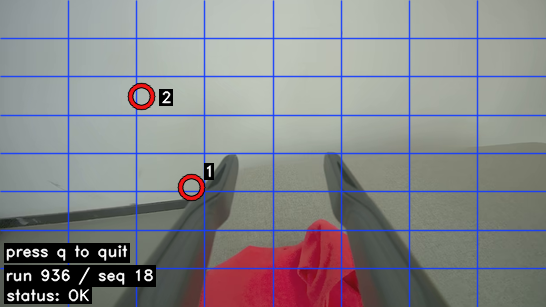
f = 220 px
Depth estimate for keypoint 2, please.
approximately 54.2 cm
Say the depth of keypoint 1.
approximately 77.6 cm
